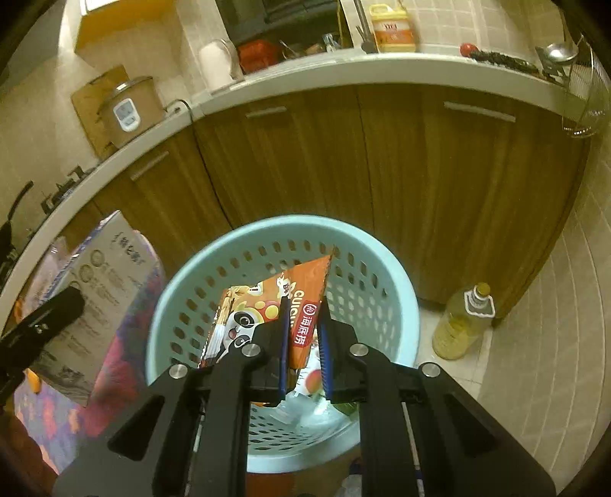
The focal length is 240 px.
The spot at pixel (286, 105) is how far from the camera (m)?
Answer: It's about 0.485 metres away.
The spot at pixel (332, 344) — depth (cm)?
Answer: Approximately 8.2 centimetres.
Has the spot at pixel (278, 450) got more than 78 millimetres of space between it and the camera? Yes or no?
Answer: yes
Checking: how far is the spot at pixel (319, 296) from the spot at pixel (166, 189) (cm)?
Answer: It's about 69.7 centimetres.
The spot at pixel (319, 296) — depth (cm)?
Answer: 10.7 centimetres.
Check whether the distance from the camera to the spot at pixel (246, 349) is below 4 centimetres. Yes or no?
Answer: no
